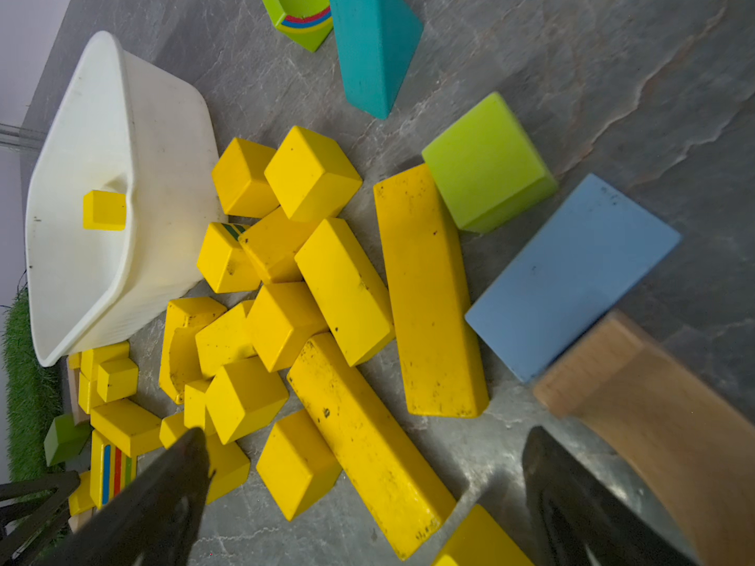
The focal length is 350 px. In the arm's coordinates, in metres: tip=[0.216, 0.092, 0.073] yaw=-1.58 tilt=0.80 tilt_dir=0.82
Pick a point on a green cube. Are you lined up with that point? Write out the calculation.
Green cube: at (490, 171)
Where the gripper would land if lowered straight down: (441, 398)
Gap right in the picture ≈ 0.023 m
Gap up in the picture ≈ 0.074 m
Picture right, in the arm's axes = (cos(yaw), sin(yaw)) = (cos(-1.58), sin(-1.58)) = (-0.009, -1.000)
Picture up, in the arm's axes = (-sin(yaw), cos(yaw)) = (1.000, -0.009)
Move = gap right · picture right + gap up · picture up = 0.023 · (-0.009, -1.000) + 0.074 · (1.000, -0.009) = (0.074, -0.024) m
Goal = tip + move = (0.216, 0.092) + (0.074, -0.024) = (0.290, 0.068) m
Length of the move = √(0.074² + (-0.024)²) = 0.078 m
Lined up (within 0.02 m)? 0.078 ≥ 0.02, so no
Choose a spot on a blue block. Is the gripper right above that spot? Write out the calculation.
Blue block: at (602, 241)
Where the gripper would land if lowered straight down: (441, 398)
Gap right in the picture ≈ 0.051 m
Gap up in the picture ≈ 0.053 m
Picture right, in the arm's axes = (cos(yaw), sin(yaw)) = (cos(-1.58), sin(-1.58)) = (-0.009, -1.000)
Picture up, in the arm's axes = (-sin(yaw), cos(yaw)) = (1.000, -0.009)
Move = gap right · picture right + gap up · picture up = 0.051 · (-0.009, -1.000) + 0.053 · (1.000, -0.009) = (0.053, -0.051) m
Goal = tip + move = (0.216, 0.092) + (0.053, -0.051) = (0.269, 0.041) m
Length of the move = √(0.053² + (-0.051)²) = 0.074 m
Lined up (within 0.02 m)? 0.074 ≥ 0.02, so no
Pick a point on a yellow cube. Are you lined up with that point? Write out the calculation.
Yellow cube: at (312, 175)
Where the gripper would land if lowered straight down: (441, 398)
Gap right in the picture ≈ -0.055 m
Gap up in the picture ≈ 0.083 m
Picture right, in the arm's axes = (cos(yaw), sin(yaw)) = (cos(-1.58), sin(-1.58)) = (-0.009, -1.000)
Picture up, in the arm's axes = (-sin(yaw), cos(yaw)) = (1.000, -0.009)
Move = gap right · picture right + gap up · picture up = -0.055 · (-0.009, -1.000) + 0.083 · (1.000, -0.009) = (0.083, 0.054) m
Goal = tip + move = (0.216, 0.092) + (0.083, 0.054) = (0.299, 0.146) m
Length of the move = √(0.083² + 0.054²) = 0.099 m
Lined up (within 0.02 m)? 0.099 ≥ 0.02, so no
